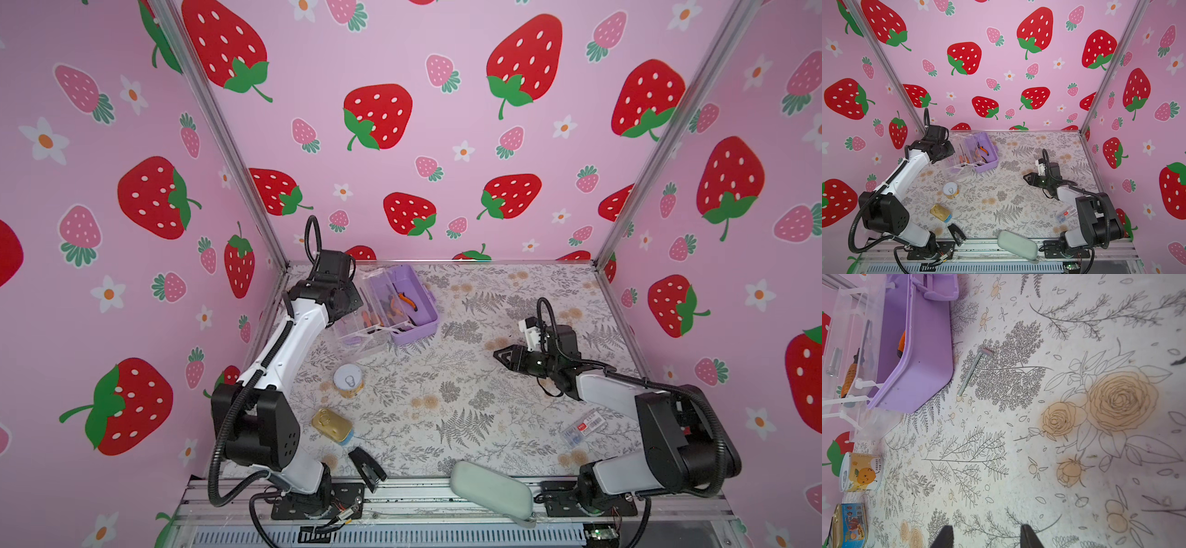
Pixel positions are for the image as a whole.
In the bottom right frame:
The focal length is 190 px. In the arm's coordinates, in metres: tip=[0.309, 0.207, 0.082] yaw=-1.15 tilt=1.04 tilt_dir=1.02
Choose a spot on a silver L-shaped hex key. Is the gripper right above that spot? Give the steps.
Silver L-shaped hex key: at (970, 372)
Where the gripper would land: (1047, 522)
Offset right in the picture ~ -0.082 m
Offset up in the picture ~ 0.157 m
Picture right, in the arm's axes = (cos(yaw), sin(yaw)) = (cos(-1.15), sin(-1.15)) = (0.408, -0.913)
Picture up, in the arm's axes = (-sin(yaw), cos(yaw)) = (0.913, 0.408)
Move = offset right * picture right + offset up * picture up = -0.082 * (0.408, -0.913) + 0.157 * (0.913, 0.408) = (0.110, 0.139) m
Goal = tip + move = (0.309, 0.207) + (0.110, 0.139) = (0.419, 0.346) m
Distance to move = sqrt(0.110**2 + 0.139**2) = 0.177 m
Lined up (within 0.02 m)? 0.177 >= 0.02, so no
